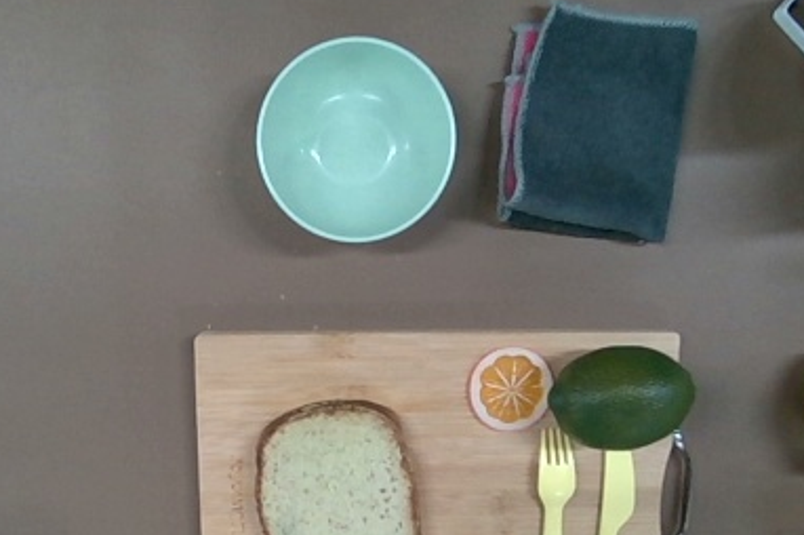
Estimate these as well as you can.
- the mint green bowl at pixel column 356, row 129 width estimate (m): 0.122
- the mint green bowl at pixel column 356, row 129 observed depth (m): 0.525
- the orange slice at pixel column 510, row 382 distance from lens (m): 0.550
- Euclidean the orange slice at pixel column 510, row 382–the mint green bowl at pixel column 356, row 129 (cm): 19.5
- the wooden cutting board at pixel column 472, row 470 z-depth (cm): 56.6
